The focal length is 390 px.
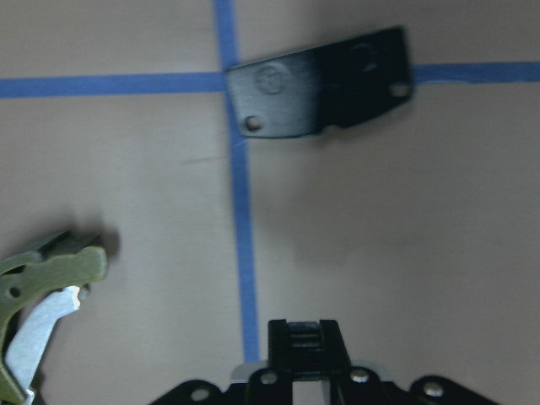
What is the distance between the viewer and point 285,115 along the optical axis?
0.645 feet

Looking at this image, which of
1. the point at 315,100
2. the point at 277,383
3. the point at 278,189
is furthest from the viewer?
the point at 278,189

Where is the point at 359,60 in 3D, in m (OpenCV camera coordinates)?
(0.042, -0.069, 0.188)

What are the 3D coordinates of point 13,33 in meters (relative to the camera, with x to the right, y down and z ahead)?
(-0.130, -0.086, 0.196)

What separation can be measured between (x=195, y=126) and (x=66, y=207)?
0.087 metres

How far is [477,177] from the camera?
213 mm

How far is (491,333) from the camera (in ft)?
0.782

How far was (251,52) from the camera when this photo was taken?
0.648 ft

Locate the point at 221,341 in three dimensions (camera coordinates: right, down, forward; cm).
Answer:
(-3.1, 8.5, 24.1)

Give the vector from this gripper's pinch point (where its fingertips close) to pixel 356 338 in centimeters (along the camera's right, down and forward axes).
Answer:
(3.9, 2.5, 8.0)

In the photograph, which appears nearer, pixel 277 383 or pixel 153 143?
pixel 277 383

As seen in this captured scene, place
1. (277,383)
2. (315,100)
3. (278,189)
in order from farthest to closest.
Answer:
(278,189) → (315,100) → (277,383)

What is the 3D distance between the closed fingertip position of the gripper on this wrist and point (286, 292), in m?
0.072

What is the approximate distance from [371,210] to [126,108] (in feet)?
0.470

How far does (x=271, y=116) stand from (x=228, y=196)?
5.1 centimetres

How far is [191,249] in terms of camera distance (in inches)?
8.88

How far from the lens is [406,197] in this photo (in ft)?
0.710

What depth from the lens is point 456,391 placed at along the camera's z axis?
10.3cm

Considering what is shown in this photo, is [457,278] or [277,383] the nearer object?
[277,383]

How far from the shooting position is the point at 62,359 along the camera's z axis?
246 mm

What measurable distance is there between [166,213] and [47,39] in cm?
10.6

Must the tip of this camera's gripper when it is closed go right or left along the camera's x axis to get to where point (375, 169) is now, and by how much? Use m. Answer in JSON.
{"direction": "right", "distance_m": 0.044}

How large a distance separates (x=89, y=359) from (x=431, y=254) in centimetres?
21.9

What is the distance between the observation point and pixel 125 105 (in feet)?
0.672

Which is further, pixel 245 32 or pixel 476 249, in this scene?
pixel 476 249

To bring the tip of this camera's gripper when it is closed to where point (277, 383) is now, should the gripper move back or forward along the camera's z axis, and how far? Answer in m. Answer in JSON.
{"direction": "back", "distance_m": 0.050}

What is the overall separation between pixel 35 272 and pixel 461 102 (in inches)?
9.50
